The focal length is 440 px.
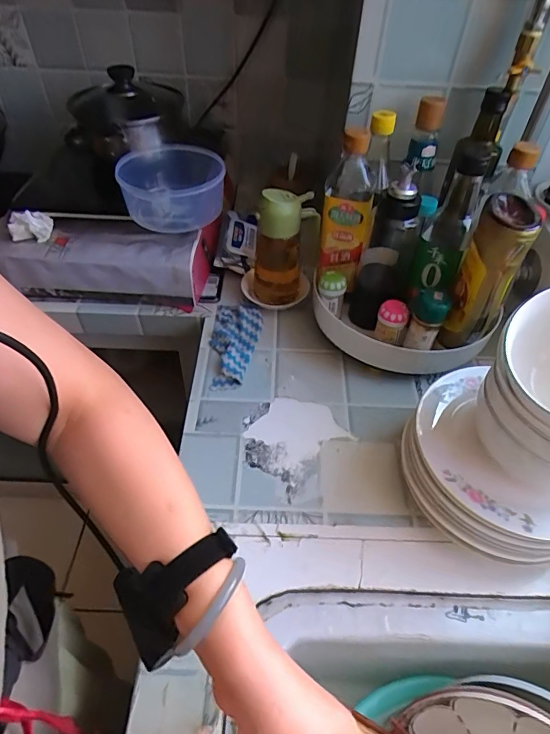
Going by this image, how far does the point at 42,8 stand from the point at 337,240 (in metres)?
0.730

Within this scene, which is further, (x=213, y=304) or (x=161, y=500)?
(x=213, y=304)

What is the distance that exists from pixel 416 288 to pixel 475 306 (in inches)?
3.91

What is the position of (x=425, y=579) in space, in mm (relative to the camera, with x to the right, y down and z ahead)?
(152, 215, 449)

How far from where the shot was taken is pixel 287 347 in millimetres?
656

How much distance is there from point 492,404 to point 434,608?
0.686 ft

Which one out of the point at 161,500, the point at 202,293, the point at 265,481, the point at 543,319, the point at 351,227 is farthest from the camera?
the point at 202,293

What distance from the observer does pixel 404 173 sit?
506 millimetres

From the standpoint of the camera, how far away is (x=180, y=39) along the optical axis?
82.2 cm

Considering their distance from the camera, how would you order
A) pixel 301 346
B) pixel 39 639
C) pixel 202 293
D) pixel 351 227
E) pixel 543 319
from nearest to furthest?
1. pixel 39 639
2. pixel 543 319
3. pixel 351 227
4. pixel 301 346
5. pixel 202 293

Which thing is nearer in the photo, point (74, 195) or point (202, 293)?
point (202, 293)

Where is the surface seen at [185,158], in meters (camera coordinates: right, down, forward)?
(-0.149, -0.346, 0.734)

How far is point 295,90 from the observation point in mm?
832

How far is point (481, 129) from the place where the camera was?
580 mm

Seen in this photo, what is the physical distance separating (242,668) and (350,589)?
0.650ft

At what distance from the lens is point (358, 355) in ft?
1.990

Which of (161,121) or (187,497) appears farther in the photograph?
(161,121)

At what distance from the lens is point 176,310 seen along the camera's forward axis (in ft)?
2.303

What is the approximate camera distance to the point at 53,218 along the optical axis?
683 mm

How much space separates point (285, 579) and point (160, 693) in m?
0.144

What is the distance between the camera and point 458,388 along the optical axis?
505 millimetres

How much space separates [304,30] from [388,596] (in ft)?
2.765

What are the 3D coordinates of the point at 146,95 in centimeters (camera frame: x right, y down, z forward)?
(-20.7, -43.8, 71.4)
